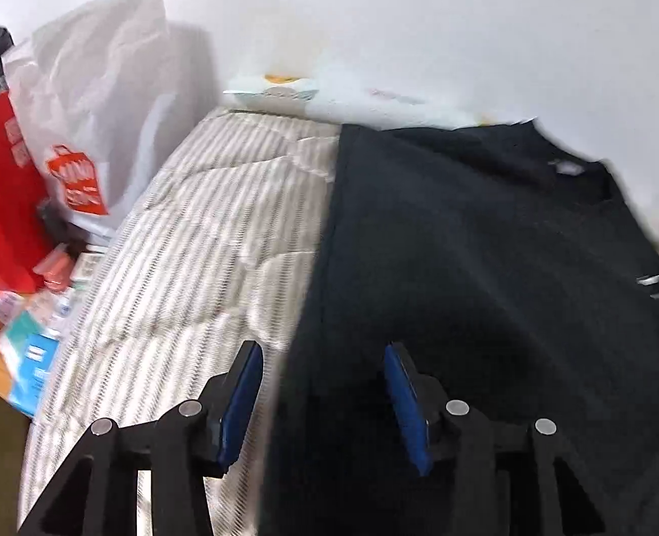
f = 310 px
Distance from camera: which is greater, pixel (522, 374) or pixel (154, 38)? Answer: Pixel (154, 38).
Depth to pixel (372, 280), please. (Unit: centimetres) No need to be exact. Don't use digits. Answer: Sixteen centimetres.
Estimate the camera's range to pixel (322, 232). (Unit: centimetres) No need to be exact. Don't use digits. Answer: Eighteen centimetres.
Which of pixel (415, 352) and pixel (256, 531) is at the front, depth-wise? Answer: Pixel (256, 531).
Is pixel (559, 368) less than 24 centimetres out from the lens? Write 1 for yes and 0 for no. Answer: 1
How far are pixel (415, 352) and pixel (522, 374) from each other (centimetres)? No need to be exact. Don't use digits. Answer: Six centimetres.
